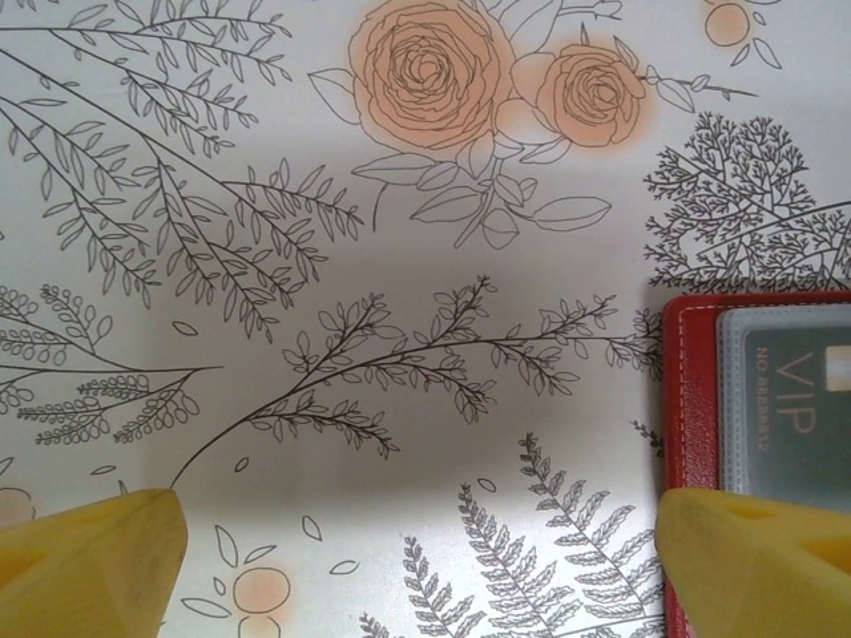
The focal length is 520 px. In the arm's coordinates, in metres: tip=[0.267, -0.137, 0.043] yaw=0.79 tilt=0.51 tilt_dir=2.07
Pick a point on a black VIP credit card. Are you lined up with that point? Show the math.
Black VIP credit card: pixel (785, 358)
Going straight down, the gripper lands at: (419, 467)
Error right in the picture ≈ 0.088 m
Error up in the picture ≈ 0.024 m
Picture right, in the arm's axes = (cos(yaw), sin(yaw)) = (cos(0.79), sin(0.79)) = (0.704, 0.710)
Picture up, in the arm's axes = (-sin(yaw), cos(yaw)) = (-0.710, 0.704)
Move = error right × picture right + error up × picture up = 0.088 × (0.704, 0.710) + 0.024 × (-0.710, 0.704) = (0.045, 0.079) m
Goal = tip + move = (0.267, -0.137) + (0.045, 0.079) = (0.312, -0.058) m
Distance to move = √(0.045² + 0.079²) = 0.091 m
Lined up (within 0.02 m)? 0.091 ≥ 0.02, so no
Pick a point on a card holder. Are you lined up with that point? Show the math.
Card holder: pixel (689, 339)
Going straight down, the gripper lands at: (419, 467)
Error right in the picture ≈ 0.065 m
Error up in the picture ≈ 0.029 m
Picture right, in the arm's axes = (cos(yaw), sin(yaw)) = (cos(0.79), sin(0.79)) = (0.704, 0.710)
Picture up, in the arm's axes = (-sin(yaw), cos(yaw)) = (-0.710, 0.704)
Move = error right × picture right + error up × picture up = 0.065 × (0.704, 0.710) + 0.029 × (-0.710, 0.704) = (0.025, 0.067) m
Goal = tip + move = (0.267, -0.137) + (0.025, 0.067) = (0.292, -0.070) m
Distance to move = √(0.025² + 0.067²) = 0.072 m
Lined up (within 0.02 m)? 0.072 ≥ 0.02, so no
